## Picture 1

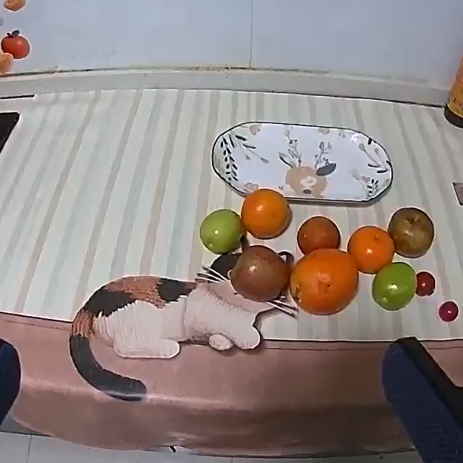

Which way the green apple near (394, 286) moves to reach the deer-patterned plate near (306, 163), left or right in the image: left.
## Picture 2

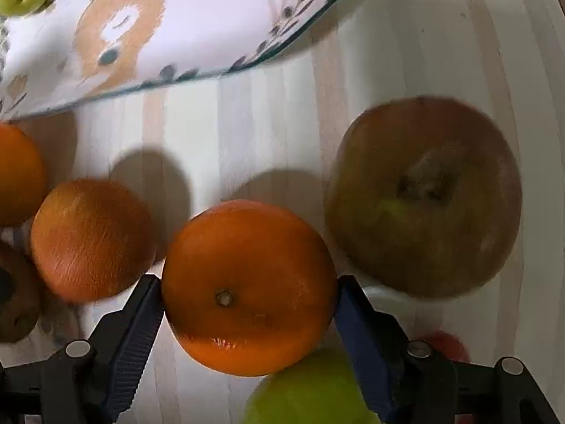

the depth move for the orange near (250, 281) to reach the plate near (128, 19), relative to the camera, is farther
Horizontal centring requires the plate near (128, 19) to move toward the right.
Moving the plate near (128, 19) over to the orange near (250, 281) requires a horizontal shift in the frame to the right.
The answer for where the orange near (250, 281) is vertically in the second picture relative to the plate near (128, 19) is down.
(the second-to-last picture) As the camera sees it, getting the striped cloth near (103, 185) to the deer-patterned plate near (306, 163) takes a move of 31.0 cm to the right, 3.6 cm up and 0.4 cm forward.
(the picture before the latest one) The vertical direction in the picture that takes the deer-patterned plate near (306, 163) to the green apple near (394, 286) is down.
